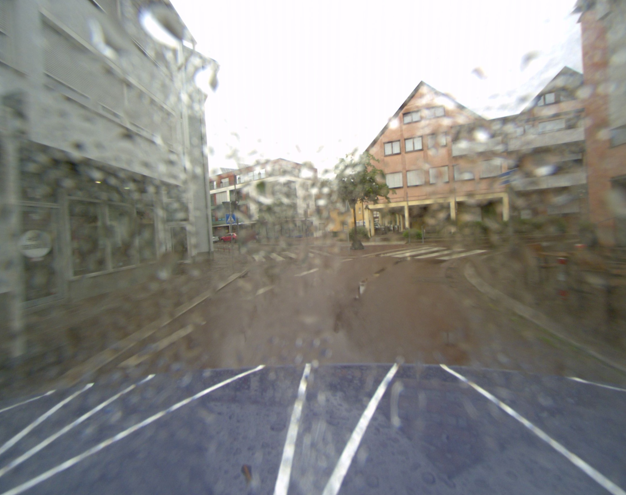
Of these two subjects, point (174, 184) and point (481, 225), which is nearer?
point (174, 184)

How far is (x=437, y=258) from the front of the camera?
1179 cm

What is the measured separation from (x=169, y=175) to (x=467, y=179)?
23.9 meters

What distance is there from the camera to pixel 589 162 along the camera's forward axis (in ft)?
38.9

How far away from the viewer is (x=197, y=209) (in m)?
16.5

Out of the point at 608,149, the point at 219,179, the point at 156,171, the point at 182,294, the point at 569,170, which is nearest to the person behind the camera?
the point at 182,294

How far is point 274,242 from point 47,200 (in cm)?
2643

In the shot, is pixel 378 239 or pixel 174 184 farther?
pixel 378 239

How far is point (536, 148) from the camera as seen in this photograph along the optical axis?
75.6 ft

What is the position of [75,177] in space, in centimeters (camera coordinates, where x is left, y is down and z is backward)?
(578, -170, -616)

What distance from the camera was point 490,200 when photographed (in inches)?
983

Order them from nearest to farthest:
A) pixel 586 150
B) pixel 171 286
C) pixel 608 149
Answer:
pixel 171 286, pixel 608 149, pixel 586 150

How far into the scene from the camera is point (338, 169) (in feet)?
50.0

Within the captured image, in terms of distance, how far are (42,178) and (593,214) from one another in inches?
801

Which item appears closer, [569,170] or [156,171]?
[156,171]

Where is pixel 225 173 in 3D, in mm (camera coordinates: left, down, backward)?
(16435, -13981, -48034)

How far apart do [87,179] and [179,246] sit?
35.4 ft

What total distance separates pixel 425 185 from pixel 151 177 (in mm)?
23182

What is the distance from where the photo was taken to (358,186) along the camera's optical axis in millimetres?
15702

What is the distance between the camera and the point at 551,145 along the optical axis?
22.2 meters

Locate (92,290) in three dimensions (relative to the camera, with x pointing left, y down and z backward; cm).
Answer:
(582, 111, -689)

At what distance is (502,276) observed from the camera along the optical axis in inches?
284

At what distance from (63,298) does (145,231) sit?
393 cm
